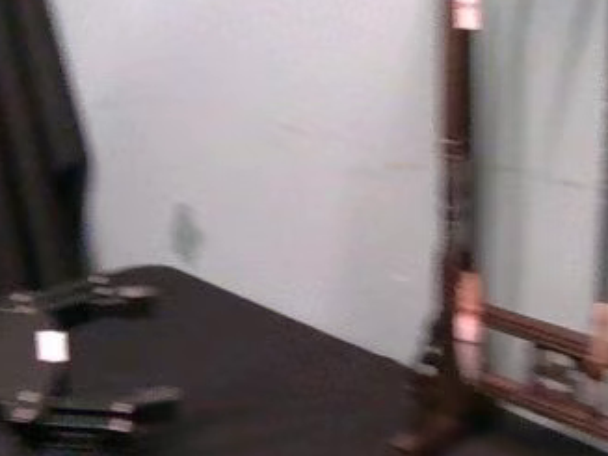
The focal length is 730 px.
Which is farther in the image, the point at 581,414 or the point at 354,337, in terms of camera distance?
the point at 354,337

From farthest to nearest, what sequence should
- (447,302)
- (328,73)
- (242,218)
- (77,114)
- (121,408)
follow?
1. (77,114)
2. (242,218)
3. (328,73)
4. (447,302)
5. (121,408)

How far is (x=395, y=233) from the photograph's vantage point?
57.2 cm

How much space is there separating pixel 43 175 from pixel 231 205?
333mm

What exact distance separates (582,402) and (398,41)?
28.1cm

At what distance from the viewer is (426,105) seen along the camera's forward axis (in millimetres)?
519

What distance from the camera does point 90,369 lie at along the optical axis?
0.637 meters

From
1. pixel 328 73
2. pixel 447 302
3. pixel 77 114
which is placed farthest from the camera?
pixel 77 114

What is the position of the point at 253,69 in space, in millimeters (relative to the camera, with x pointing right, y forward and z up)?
(-43, 664, 140)

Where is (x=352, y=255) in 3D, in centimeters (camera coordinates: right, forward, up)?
(4.1, 61.6, -2.4)

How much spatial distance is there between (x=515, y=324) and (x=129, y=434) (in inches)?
8.51

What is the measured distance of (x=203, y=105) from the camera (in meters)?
0.738

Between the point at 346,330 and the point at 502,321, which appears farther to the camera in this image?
the point at 346,330

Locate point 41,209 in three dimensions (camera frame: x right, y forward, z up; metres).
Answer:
(-0.326, 0.957, 0.023)

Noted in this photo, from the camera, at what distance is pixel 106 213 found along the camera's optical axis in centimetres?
96.5

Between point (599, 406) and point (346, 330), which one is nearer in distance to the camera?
point (599, 406)

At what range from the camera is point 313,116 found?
2.021ft

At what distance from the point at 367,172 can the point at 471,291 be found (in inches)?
7.45

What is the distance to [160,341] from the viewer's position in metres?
0.674

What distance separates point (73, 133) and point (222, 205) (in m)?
0.302

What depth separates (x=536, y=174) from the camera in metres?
0.452

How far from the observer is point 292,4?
0.605 m

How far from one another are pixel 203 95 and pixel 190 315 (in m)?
0.215
